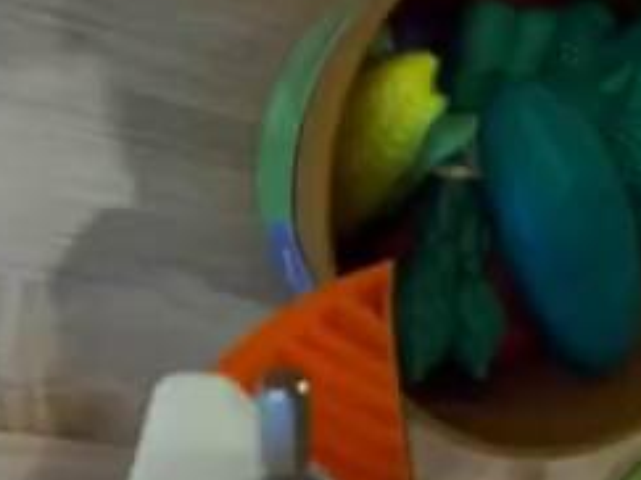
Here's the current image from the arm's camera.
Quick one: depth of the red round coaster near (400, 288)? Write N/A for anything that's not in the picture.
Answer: N/A
The surface at (470, 230) — depth?
Answer: approx. 24.6 centimetres
What's the distance from my viewpoint to the dark green vegetable near (560, 220)? Write N/A for anything that's not in the picture.
Answer: approx. 22.4 centimetres
How far away from the viewer does the surface at (280, 101) sit?
Answer: approx. 25.7 centimetres
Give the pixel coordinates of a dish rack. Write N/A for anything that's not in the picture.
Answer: N/A
